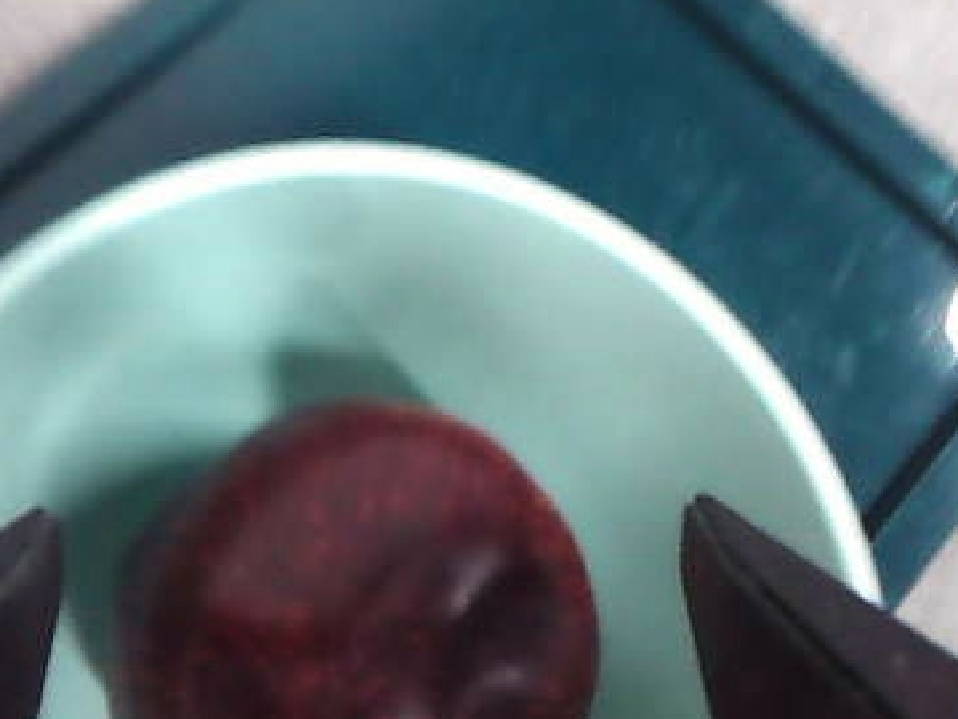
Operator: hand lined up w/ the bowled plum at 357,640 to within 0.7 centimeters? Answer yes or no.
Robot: no
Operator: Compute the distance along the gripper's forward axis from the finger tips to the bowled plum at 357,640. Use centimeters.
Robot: 0.5
